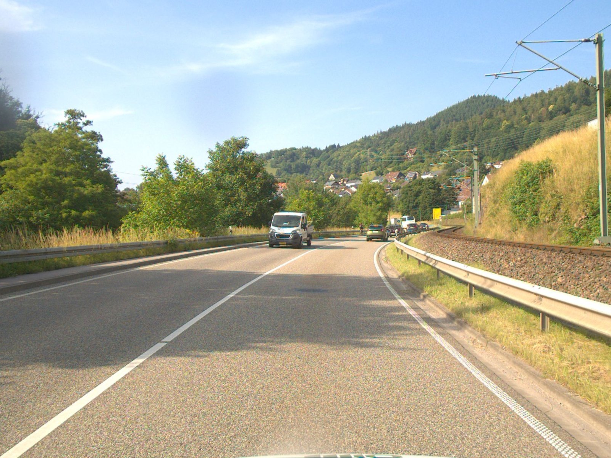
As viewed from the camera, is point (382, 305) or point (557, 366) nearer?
point (557, 366)

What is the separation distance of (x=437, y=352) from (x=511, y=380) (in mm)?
1425

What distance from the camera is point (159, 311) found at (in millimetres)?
10787

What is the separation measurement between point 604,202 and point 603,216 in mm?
3716

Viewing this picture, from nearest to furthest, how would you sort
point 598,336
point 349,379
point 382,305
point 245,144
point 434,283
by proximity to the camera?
point 349,379 → point 598,336 → point 382,305 → point 434,283 → point 245,144

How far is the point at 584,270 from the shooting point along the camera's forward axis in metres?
12.8

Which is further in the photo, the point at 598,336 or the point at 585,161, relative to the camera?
the point at 585,161

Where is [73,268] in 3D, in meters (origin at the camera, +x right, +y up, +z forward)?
(-6.79, -1.11, 18.22)

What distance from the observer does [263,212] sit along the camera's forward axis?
5687cm

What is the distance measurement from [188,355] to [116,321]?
2.65 metres

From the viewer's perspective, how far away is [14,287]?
42.0 feet

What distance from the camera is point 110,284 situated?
14785mm

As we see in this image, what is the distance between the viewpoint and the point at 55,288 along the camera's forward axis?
1361 centimetres

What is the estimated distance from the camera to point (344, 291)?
47.6 ft

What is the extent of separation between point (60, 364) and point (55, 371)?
0.99 feet

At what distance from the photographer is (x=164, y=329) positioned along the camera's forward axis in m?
8.94

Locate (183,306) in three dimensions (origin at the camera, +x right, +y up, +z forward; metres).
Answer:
(-2.26, -1.36, 11.47)

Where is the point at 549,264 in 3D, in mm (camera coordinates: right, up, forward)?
(5853, -820, 14672)

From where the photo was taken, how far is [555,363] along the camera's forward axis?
6.45m

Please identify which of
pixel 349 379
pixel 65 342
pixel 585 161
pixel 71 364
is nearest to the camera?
pixel 349 379

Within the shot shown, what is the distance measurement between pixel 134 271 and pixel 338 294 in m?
7.58

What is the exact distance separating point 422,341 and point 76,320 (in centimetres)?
516
